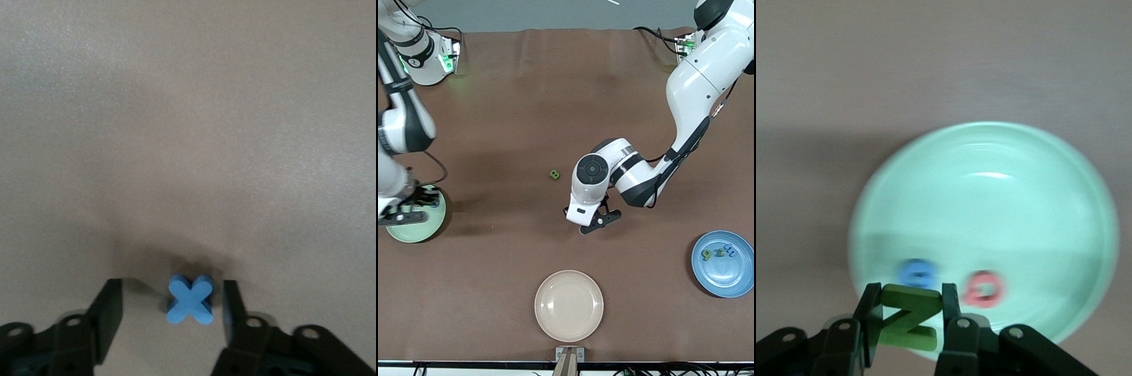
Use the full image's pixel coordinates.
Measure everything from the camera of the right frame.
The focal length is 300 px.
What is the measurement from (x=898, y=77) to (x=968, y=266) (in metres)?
0.16

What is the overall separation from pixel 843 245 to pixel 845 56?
15.1 centimetres

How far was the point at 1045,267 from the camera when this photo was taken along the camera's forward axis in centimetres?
25.8

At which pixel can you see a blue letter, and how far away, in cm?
(916,273), 25.1 cm

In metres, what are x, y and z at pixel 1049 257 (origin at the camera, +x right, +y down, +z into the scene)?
(0.089, 0.058, 0.257)

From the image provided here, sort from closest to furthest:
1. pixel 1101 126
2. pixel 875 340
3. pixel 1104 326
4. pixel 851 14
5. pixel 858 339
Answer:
pixel 858 339
pixel 875 340
pixel 851 14
pixel 1101 126
pixel 1104 326

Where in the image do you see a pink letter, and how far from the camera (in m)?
(982, 288), 0.256 m

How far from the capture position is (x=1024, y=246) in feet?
0.83

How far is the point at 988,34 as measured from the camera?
0.746 ft

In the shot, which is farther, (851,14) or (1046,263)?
(1046,263)

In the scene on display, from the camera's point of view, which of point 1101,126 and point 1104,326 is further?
point 1104,326

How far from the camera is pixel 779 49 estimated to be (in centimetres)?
22.3

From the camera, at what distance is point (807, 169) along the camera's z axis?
0.24 m

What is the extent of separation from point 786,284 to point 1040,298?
0.22 metres

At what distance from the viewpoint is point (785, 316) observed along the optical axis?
0.862 feet

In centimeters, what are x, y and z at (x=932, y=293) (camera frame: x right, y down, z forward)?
(-0.6, 5.2, 14.8)

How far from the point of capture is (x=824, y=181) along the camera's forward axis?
0.795 feet

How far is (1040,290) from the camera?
261mm

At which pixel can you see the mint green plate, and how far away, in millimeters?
(1007, 204), 248 millimeters

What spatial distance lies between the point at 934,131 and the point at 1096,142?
0.13 metres
